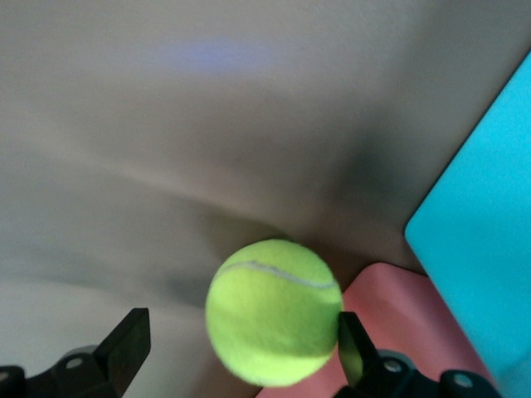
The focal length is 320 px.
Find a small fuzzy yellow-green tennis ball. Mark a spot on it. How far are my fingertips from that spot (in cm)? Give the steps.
Where the fingertips would meet: at (246, 317), depth ≈ 16.4 cm
Small fuzzy yellow-green tennis ball: at (274, 312), depth ≈ 13.1 cm
Ahead = object depth - fingertip depth = 13.1 - 16.4 = -3.3 cm
Right of the fingertips ≈ 1.3 cm
Down from the fingertips ≈ -1.4 cm
Straight-line distance = sqrt(ahead^2 + right^2 + down^2) = sqrt((-3.3)^2 + 1.3^2 + (-1.4)^2) = 3.8 cm
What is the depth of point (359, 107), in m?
0.13
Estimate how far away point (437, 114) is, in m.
0.14
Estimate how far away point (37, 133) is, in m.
0.11
